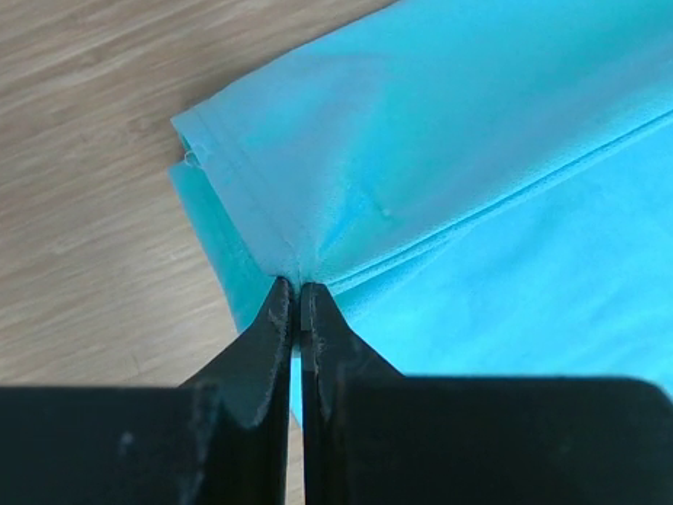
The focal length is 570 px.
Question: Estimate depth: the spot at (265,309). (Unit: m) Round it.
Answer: 0.12

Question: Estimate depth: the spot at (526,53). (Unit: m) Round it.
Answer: 0.24

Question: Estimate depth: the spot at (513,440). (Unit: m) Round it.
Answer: 0.03

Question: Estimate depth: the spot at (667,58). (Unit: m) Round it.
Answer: 0.24

